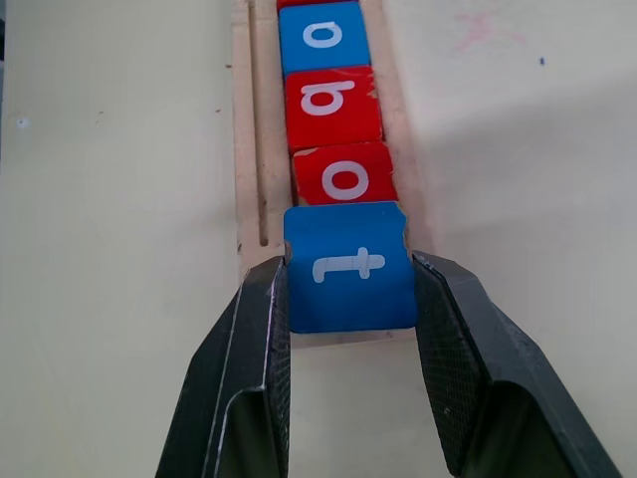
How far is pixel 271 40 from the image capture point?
14.6cm

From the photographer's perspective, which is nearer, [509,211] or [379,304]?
[379,304]

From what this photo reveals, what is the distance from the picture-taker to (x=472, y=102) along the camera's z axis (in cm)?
14.0

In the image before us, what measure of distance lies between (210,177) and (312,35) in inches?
2.51

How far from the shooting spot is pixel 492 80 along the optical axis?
0.472 ft

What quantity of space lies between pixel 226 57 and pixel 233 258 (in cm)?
8.0

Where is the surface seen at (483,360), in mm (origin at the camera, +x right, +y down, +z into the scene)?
(26, 19, 60)

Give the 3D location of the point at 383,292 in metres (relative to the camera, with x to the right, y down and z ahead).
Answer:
(0.016, 0.012, 0.092)

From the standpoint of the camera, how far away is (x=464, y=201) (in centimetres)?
12.7

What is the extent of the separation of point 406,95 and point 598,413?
0.11 m

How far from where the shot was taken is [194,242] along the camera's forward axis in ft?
0.42

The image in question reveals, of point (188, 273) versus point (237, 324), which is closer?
point (237, 324)

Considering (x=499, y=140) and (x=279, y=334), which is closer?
(x=279, y=334)

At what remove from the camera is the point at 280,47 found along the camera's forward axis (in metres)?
0.14

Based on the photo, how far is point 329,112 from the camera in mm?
131

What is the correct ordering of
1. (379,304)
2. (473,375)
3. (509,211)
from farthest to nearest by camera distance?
1. (509,211)
2. (379,304)
3. (473,375)

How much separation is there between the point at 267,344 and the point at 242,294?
0.01m

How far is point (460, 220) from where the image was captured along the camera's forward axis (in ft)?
0.41

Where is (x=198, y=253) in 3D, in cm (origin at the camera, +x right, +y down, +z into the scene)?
(-3.7, 0.5, 12.6)

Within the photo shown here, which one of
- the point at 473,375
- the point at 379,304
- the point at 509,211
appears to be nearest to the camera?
the point at 473,375

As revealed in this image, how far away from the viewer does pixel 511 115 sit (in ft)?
0.45

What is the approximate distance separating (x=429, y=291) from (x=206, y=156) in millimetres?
91

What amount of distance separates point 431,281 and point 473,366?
23 millimetres
